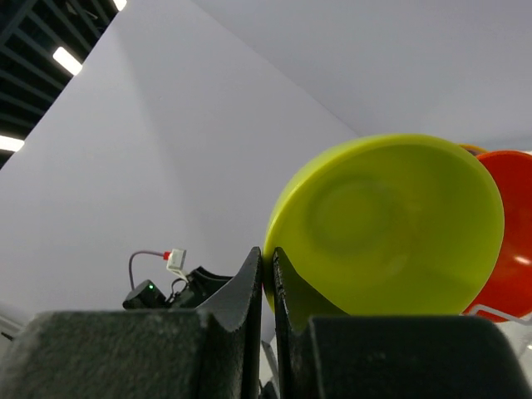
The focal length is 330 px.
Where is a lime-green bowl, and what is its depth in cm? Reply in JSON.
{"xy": [388, 222], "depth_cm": 18.2}
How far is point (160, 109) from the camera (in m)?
0.949
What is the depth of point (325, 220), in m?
0.183
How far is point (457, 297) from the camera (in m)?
0.161
